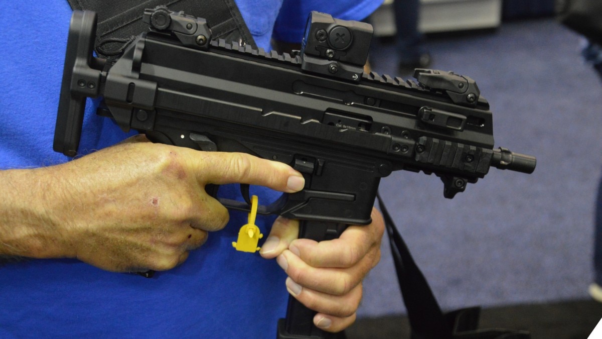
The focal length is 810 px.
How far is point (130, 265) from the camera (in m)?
0.594
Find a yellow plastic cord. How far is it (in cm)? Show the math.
Location: (249, 231)
Opposite edges: (245, 251), (256, 195)
Size in the image = sqrt((256 - 245)^2 + (251 - 195)^2) = 57 px
Physical size ≈ 4.4 cm
Depth = focal length * physical size / size in the image = 810 * 4.4 / 57 = 62.5 cm
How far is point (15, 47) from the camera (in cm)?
58.1
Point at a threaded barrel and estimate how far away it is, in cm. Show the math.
Location: (512, 161)
Opposite edges: (491, 156), (535, 165)
Size in the image = sqrt((535 - 491)^2 + (165 - 156)^2) = 45 px
Physical size ≈ 3.5 cm
Depth = focal length * physical size / size in the image = 810 * 3.5 / 45 = 63.0 cm
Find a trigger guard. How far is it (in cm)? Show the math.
Location: (260, 208)
Opposite edges: (217, 200), (285, 205)
Size in the image = sqrt((285 - 217)^2 + (205 - 200)^2) = 68 px
Physical size ≈ 5.4 cm
Depth = focal length * physical size / size in the image = 810 * 5.4 / 68 = 64.3 cm
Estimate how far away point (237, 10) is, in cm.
63.5
